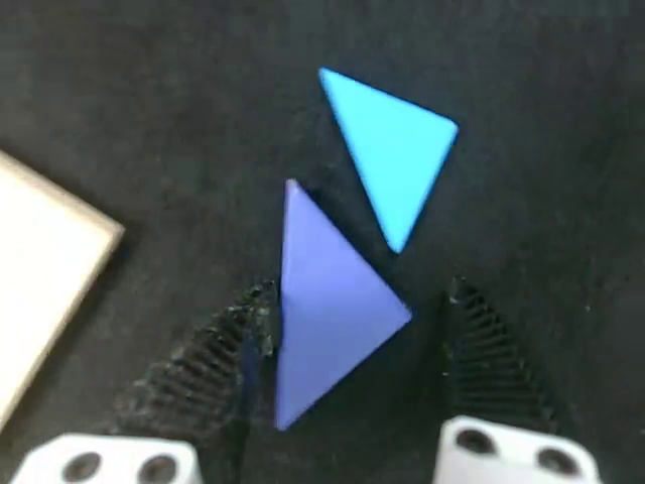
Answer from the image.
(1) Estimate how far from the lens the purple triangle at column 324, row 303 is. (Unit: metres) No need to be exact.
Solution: 0.12 m
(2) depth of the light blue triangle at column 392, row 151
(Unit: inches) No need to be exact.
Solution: 4 in
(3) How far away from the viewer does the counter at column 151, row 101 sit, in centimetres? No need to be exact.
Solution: 11 cm
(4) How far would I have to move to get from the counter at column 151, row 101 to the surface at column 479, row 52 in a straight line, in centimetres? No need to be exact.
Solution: 8 cm
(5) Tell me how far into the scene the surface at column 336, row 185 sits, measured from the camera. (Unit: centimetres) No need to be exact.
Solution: 12 cm
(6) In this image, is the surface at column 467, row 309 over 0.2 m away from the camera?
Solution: no
